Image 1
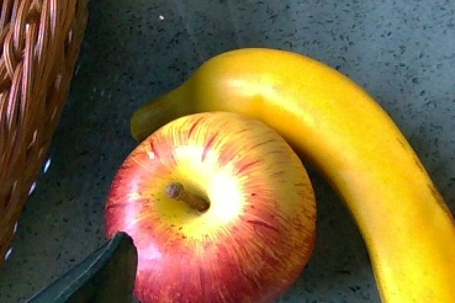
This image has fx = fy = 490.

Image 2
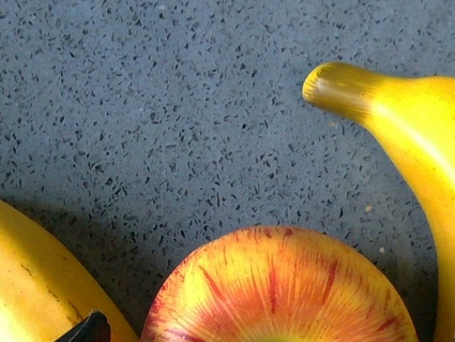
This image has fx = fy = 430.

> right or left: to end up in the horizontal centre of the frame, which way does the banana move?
right
